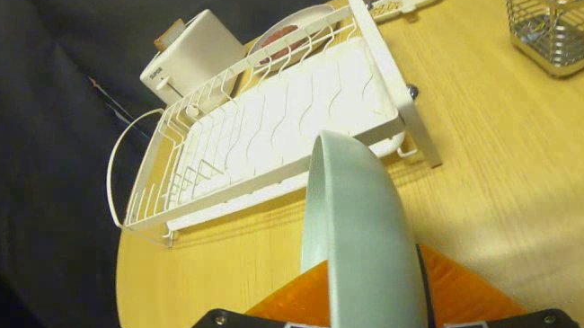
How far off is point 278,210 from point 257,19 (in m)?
0.681

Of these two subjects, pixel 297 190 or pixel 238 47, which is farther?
pixel 238 47

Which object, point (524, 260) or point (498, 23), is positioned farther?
point (498, 23)

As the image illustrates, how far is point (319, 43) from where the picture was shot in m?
0.441

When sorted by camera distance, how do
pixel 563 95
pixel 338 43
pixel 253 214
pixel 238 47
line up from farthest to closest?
pixel 238 47, pixel 338 43, pixel 253 214, pixel 563 95

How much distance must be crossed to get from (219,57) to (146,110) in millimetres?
602

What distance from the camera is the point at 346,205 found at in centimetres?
9.3

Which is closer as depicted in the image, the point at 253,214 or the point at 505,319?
the point at 505,319

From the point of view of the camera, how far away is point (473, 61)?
0.254m

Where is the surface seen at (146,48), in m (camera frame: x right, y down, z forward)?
(-0.506, -0.384, 0.802)

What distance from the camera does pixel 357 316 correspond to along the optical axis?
6.8 centimetres

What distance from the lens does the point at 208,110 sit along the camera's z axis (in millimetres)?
517

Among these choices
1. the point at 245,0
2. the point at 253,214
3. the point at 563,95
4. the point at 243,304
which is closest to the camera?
the point at 563,95

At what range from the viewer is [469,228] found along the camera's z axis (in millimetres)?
170

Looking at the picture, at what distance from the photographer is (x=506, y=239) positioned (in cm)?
14.8

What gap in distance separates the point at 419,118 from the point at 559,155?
0.118 metres

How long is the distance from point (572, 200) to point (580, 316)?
9.5 cm

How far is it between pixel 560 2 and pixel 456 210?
0.715ft

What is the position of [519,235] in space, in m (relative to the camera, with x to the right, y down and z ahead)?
(0.139, 0.059, 0.143)

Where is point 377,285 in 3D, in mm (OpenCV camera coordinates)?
(21, 40, 74)

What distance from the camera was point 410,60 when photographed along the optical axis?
317 millimetres

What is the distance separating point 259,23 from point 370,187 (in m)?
0.806

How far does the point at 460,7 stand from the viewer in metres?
0.326
